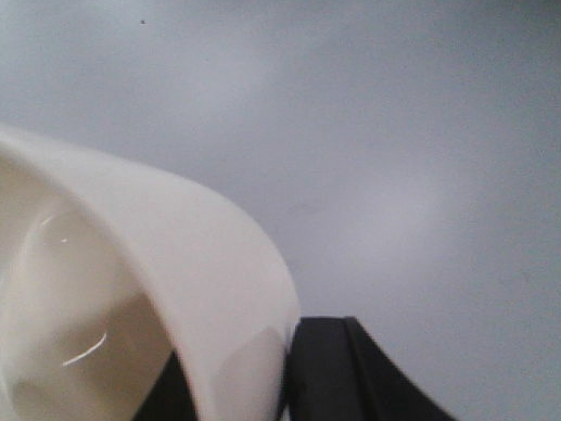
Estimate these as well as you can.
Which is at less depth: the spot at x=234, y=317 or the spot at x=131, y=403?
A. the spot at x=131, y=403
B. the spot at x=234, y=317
B.
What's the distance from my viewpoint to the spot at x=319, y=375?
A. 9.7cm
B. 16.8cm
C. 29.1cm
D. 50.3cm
A.
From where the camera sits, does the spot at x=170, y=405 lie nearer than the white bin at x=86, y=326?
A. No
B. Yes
B.
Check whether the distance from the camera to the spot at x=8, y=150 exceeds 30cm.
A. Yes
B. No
B.
